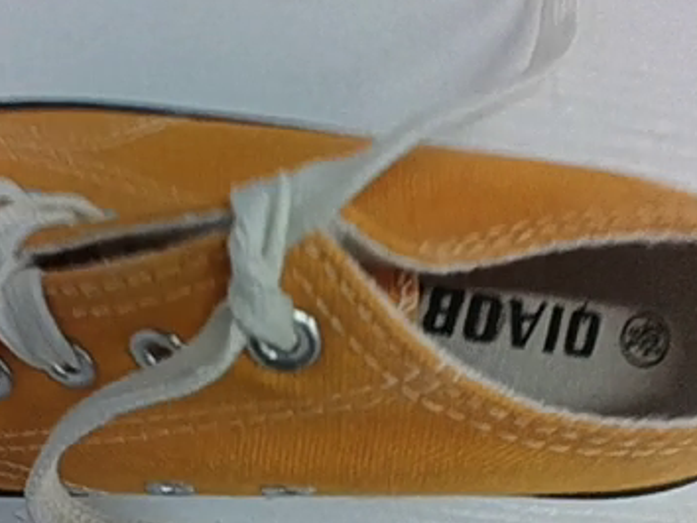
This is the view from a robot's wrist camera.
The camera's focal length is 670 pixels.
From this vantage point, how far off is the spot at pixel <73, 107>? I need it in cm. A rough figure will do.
It's roughly 16cm from the lens.
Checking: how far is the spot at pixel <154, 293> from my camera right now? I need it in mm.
Approximately 81mm.
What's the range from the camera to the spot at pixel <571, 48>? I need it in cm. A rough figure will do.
Around 17cm.
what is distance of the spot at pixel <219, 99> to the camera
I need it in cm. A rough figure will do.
16cm from the camera.
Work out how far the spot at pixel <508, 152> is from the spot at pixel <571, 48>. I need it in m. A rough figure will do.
About 0.04m, straight-line.
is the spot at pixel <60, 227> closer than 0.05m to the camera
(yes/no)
No
